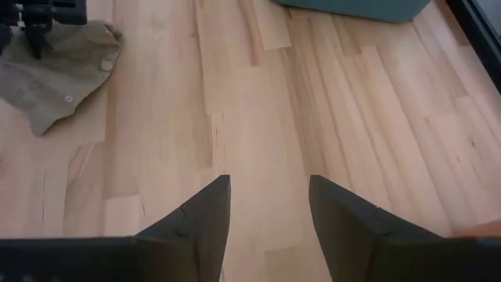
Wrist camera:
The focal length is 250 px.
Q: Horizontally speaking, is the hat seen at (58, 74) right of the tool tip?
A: No
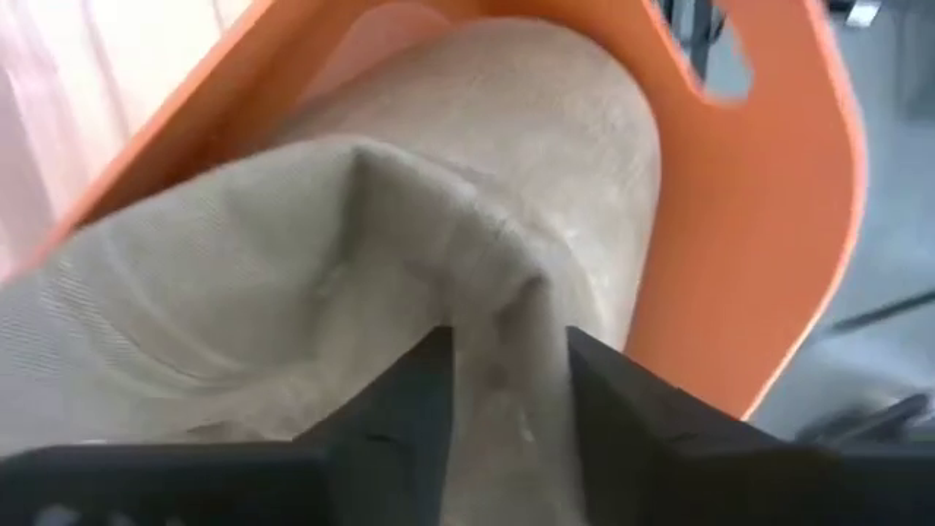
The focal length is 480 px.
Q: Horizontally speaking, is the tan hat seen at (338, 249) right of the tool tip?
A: No
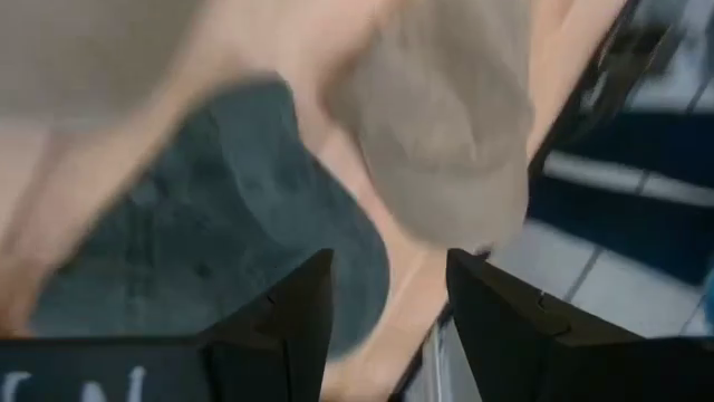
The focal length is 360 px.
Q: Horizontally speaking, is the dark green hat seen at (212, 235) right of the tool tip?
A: No
